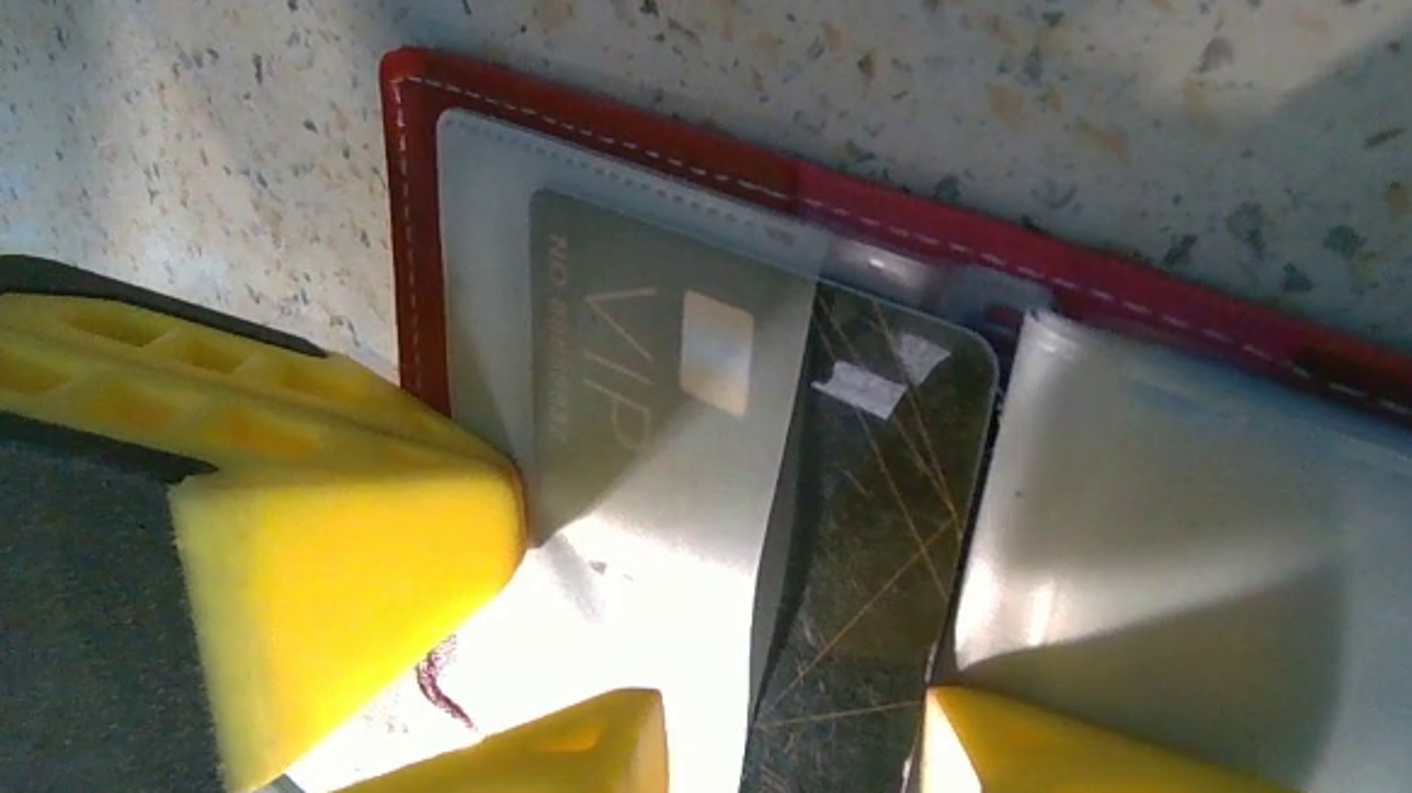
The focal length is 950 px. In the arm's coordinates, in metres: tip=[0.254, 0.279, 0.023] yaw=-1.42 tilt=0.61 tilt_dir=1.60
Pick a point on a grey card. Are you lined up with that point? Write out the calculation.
Grey card: pixel (644, 374)
Going straight down, the gripper lands at: (831, 696)
Error right in the picture ≈ -0.023 m
Error up in the picture ≈ 0.031 m
Picture right, in the arm's axes = (cos(yaw), sin(yaw)) = (cos(-1.42), sin(-1.42)) = (0.150, -0.989)
Picture up, in the arm's axes = (-sin(yaw), cos(yaw)) = (0.989, 0.150)
Move = error right · picture right + error up · picture up = -0.023 · (0.150, -0.989) + 0.031 · (0.989, 0.150) = (0.027, 0.027) m
New position = tip + move = (0.254, 0.279) + (0.027, 0.027) = (0.281, 0.306) m
Length of the move = √(0.027² + 0.027²) = 0.038 m
Lined up (within 0.02 m)? 0.038 ≥ 0.02, so no
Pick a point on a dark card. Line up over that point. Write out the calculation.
Dark card: pixel (862, 592)
Going straight down, the gripper lands at: (831, 696)
Error right in the picture ≈ 0.003 m
Error up in the picture ≈ 0.014 m
Picture right, in the arm's axes = (cos(yaw), sin(yaw)) = (cos(-1.42), sin(-1.42)) = (0.150, -0.989)
Picture up, in the arm's axes = (-sin(yaw), cos(yaw)) = (0.989, 0.150)
Move = error right · picture right + error up · picture up = 0.003 · (0.150, -0.989) + 0.014 · (0.989, 0.150) = (0.014, -0.001) m
New position = tip + move = (0.254, 0.279) + (0.014, -0.001) = (0.268, 0.278) m
Length of the move = √(0.014² + (-0.001)²) = 0.014 m
Lined up before moving (within 0.02 m)? 0.014 < 0.02, so yes
